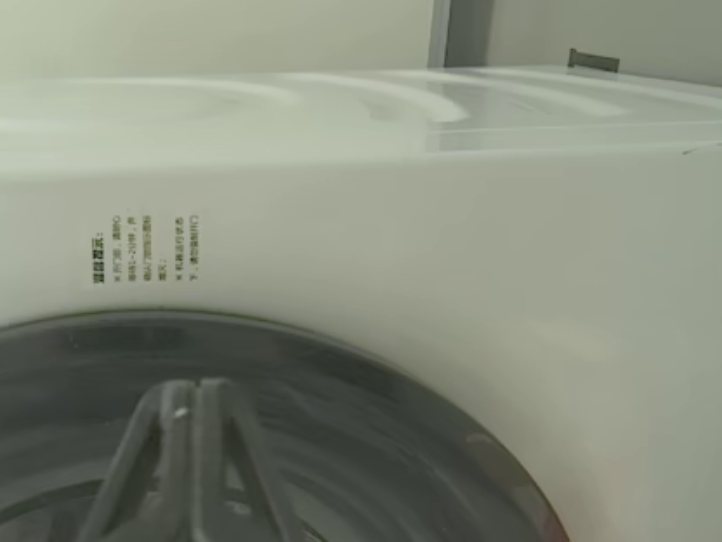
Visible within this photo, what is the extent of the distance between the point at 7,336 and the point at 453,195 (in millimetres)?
208

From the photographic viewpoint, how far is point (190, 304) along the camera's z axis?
14.81 inches

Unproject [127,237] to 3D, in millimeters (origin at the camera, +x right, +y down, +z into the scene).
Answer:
(-100, -15, 365)

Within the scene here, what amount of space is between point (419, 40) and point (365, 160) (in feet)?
2.131

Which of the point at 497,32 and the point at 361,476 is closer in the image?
the point at 361,476

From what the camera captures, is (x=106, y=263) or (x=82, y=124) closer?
(x=106, y=263)

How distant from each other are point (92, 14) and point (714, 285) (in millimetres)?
679

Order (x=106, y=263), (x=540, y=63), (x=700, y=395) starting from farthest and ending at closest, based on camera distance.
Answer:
1. (x=540, y=63)
2. (x=700, y=395)
3. (x=106, y=263)

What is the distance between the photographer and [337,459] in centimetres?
40.7

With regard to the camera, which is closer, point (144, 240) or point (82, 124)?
point (144, 240)

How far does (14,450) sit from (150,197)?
13.4cm

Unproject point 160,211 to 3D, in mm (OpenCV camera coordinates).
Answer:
(-86, -26, 367)

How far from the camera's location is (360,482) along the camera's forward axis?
1.361 feet

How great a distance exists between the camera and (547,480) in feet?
1.490

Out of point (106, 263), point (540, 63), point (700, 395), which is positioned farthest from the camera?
point (540, 63)

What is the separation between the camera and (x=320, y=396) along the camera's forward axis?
39.0 centimetres

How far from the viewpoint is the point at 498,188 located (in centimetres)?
41.1

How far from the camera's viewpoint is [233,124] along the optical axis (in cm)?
48.2

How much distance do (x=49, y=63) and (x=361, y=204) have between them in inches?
24.31

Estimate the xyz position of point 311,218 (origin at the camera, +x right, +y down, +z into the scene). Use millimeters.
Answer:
(-22, -23, 387)

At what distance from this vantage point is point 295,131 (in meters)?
0.460

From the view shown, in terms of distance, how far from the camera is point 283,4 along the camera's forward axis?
0.947m

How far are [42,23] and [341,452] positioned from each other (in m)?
0.658
